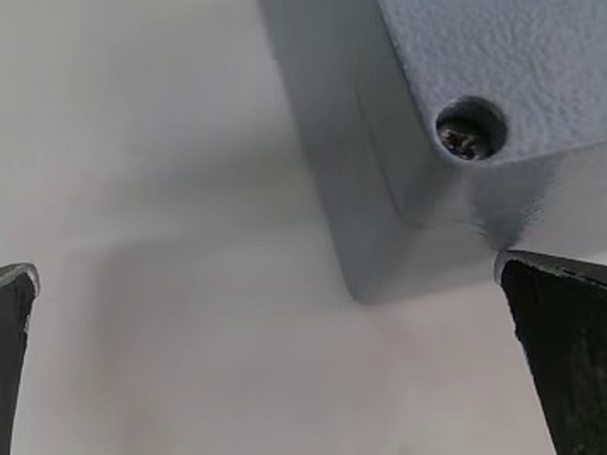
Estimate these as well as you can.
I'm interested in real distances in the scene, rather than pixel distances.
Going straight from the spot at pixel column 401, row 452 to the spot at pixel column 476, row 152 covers 6.5 centimeters.
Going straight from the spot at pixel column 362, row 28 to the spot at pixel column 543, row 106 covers 2.6 centimeters.
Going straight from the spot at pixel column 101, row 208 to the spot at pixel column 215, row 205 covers 2.4 centimeters.
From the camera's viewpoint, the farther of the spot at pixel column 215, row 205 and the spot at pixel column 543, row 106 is the spot at pixel column 215, row 205.
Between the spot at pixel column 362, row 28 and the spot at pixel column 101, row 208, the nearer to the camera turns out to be the spot at pixel column 362, row 28.
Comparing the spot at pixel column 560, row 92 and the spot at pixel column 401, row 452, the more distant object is the spot at pixel column 401, row 452.
